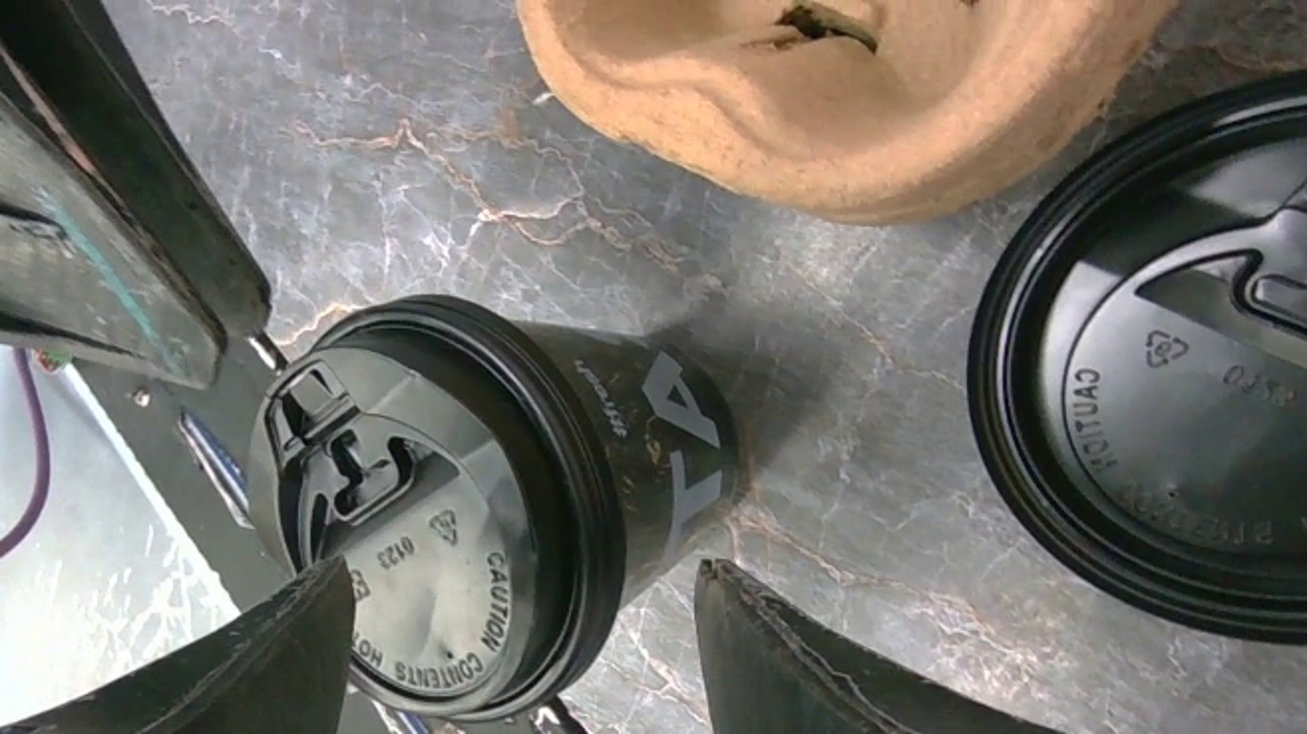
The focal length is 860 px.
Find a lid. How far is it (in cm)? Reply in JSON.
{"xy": [1176, 347], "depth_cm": 15.7}
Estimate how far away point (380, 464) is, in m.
0.167
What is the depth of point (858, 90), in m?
0.153
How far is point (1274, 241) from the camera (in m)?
0.146
